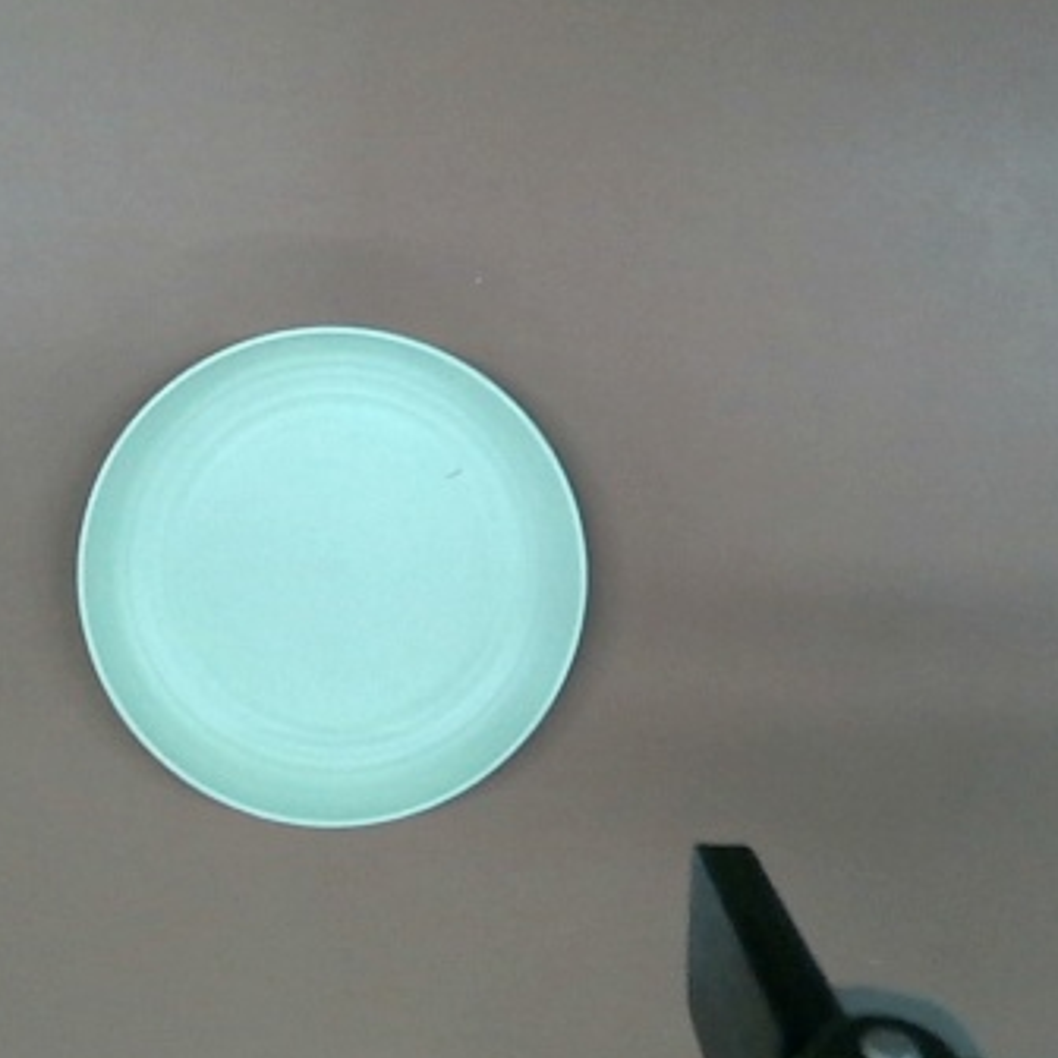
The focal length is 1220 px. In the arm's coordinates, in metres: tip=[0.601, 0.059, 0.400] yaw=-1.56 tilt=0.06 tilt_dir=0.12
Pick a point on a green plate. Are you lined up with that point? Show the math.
Green plate: pixel (338, 571)
Going straight down, the gripper lands at: (397, 504)
Offset right in the image ≈ -0.028 m
Offset up in the image ≈ -0.031 m
Image right, in the arm's axes = (cos(yaw), sin(yaw)) = (cos(-1.56), sin(-1.56)) = (0.011, -1.000)
Image up, in the arm's axes = (-sin(yaw), cos(yaw)) = (1.000, 0.011)
Move = offset right × image right + offset up × image up = -0.028 × (0.011, -1.000) + (-0.031) × (1.000, 0.011) = (-0.031, 0.028) m
Target = tip + move = (0.601, 0.059) + (-0.031, 0.028) = (0.570, 0.087) m
Distance to move = √((-0.031)² + 0.028²) = 0.042 m
Lined up (within 0.02 m)? 0.042 ≥ 0.02, so no
